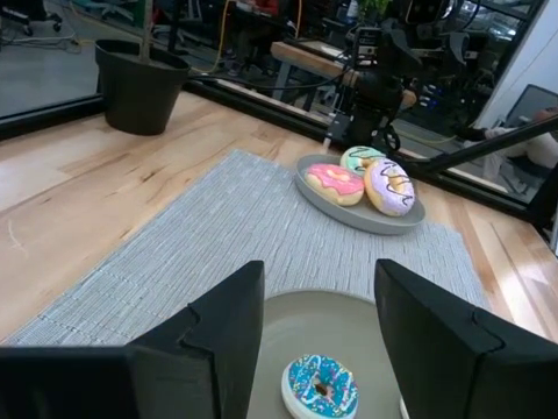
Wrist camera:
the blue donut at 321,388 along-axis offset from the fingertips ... 0.088 m.
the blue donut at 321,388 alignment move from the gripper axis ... 0.010 m right; 0.128 m down.
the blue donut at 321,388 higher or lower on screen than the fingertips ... Lower.
